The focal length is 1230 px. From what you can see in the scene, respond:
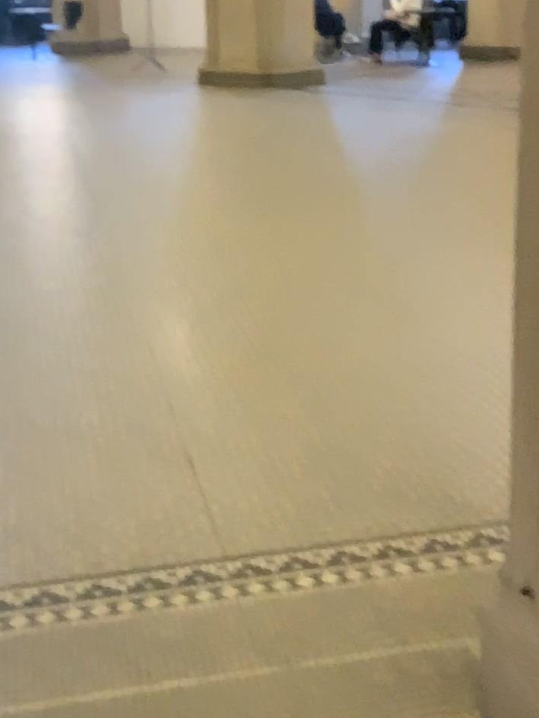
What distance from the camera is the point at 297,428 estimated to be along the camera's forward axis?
4.01 m

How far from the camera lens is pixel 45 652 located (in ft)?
9.24

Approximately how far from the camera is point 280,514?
3.44m

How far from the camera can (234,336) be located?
4.89 m

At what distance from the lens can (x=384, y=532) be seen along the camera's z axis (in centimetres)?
333

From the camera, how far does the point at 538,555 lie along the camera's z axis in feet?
7.39

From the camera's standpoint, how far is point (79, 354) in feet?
15.5

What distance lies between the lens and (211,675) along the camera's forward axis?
8.94 ft
